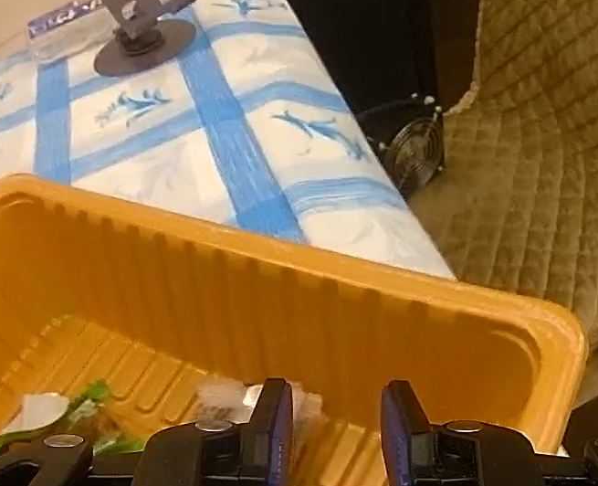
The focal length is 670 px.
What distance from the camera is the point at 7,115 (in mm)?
505

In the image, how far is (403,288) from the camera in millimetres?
213

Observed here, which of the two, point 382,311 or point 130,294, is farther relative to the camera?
point 130,294

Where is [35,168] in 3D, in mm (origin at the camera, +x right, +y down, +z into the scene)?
(-178, -49, 435)

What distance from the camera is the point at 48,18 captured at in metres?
0.556

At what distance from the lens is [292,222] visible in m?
0.340

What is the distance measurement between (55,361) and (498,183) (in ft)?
2.063

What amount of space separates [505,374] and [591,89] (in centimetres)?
60.1

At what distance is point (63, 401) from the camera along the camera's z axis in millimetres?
258

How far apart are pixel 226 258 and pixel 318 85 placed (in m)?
0.244

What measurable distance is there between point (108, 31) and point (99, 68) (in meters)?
0.054

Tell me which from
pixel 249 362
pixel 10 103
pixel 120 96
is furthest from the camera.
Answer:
pixel 10 103

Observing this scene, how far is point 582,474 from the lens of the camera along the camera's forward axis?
8.5cm

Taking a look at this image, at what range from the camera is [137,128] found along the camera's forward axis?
44.0cm

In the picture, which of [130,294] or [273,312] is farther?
[130,294]

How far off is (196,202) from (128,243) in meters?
0.103

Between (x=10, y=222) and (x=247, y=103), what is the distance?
0.180 metres

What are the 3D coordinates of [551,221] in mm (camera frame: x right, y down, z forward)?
(290, -24, 748)

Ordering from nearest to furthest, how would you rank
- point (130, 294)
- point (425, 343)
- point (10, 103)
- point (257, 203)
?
point (425, 343)
point (130, 294)
point (257, 203)
point (10, 103)

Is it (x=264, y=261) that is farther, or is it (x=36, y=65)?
(x=36, y=65)

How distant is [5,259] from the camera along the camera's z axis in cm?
30.7

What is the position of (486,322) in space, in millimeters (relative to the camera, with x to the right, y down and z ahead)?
(56, 24, 199)

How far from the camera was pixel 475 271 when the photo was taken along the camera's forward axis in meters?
0.730
